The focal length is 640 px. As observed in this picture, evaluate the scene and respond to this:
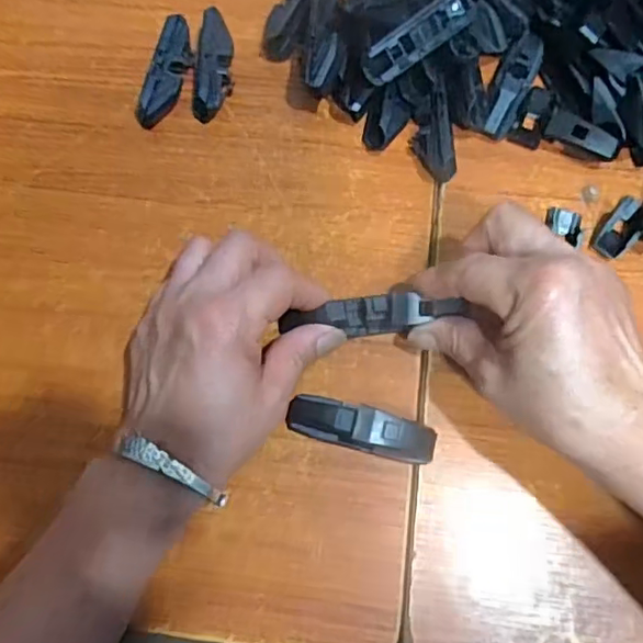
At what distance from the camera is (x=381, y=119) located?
1.224ft

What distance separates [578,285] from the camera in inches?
10.48

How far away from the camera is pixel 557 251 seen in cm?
28.7

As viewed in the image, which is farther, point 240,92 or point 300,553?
point 240,92

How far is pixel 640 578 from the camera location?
318 millimetres

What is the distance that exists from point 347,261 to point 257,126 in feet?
0.357

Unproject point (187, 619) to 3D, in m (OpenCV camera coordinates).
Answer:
(-0.066, 0.145, 0.316)

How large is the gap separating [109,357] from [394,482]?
0.171 metres

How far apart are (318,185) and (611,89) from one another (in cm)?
18.1

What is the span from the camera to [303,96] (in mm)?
405

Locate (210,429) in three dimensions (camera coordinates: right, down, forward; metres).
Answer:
(-0.050, 0.048, 0.288)

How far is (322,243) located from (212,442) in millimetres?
142

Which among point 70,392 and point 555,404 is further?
point 70,392

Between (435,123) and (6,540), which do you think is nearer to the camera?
(6,540)

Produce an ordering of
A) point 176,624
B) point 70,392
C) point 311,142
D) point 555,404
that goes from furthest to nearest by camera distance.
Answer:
point 311,142 > point 70,392 > point 176,624 > point 555,404

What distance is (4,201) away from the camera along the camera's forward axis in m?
0.387

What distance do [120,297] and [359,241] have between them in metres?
0.143

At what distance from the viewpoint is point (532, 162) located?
15.27 inches

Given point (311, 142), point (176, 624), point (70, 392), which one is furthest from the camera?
point (311, 142)

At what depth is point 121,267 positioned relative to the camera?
379 mm

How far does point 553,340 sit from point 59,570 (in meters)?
0.227

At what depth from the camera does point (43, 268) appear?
38.0 centimetres

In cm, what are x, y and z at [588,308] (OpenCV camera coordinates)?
(11.0, -0.5, 26.7)
